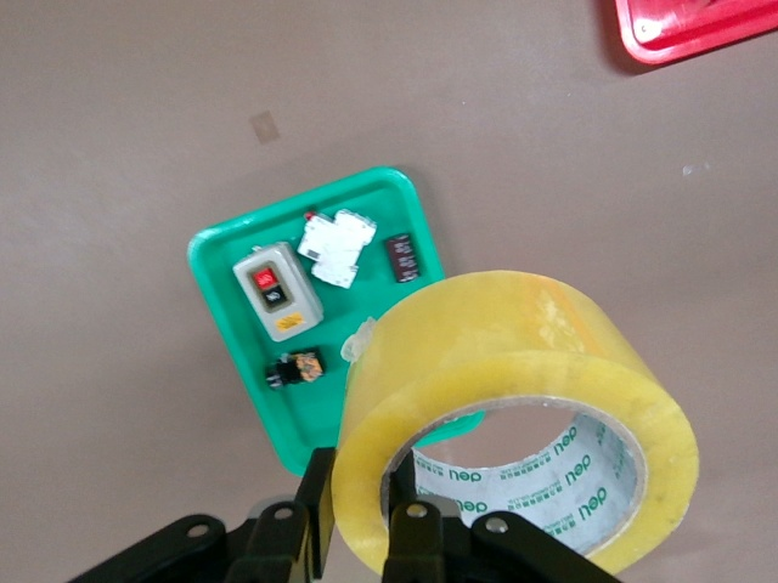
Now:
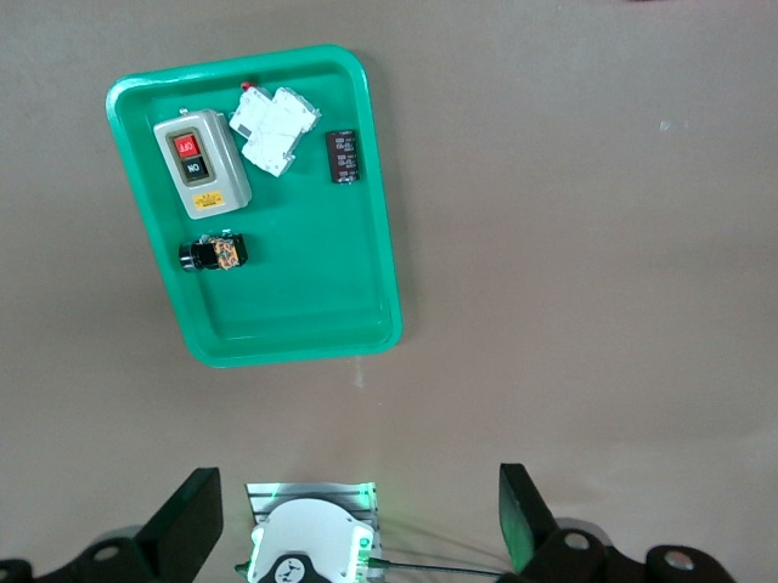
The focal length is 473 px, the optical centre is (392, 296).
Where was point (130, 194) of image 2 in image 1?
[212, 329]
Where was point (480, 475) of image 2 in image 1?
hidden
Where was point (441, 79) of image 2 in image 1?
[477, 173]
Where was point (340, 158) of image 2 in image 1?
[402, 260]
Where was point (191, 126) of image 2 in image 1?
[267, 260]
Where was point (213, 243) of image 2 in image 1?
[295, 359]
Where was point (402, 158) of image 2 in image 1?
[455, 248]
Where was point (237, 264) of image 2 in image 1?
[320, 374]
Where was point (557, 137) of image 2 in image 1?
[592, 201]
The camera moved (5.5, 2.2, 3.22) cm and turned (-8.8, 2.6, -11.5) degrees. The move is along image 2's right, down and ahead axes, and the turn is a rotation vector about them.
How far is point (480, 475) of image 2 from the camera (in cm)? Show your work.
In image 1: hidden, so can't triangulate
Depth by eye: about 67.8 cm
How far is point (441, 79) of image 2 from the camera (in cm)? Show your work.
In image 1: (477, 173)
Lens distortion: small
With the camera's turn undone = (477, 173) rotated by (8.8, -2.6, 11.5) degrees = (490, 112)
Parallax in x = 490 - 441 = 49 px
Pixels from centre = 490 - 392 = 98 px
Depth = (focal length * move right - pixels from centre * move ahead) / parallax = (473 * 5.5 - 98 * 3.22) / 49 = (2601.5 - 315.56) / 49 = 2285.94 / 49 = 46.7 cm
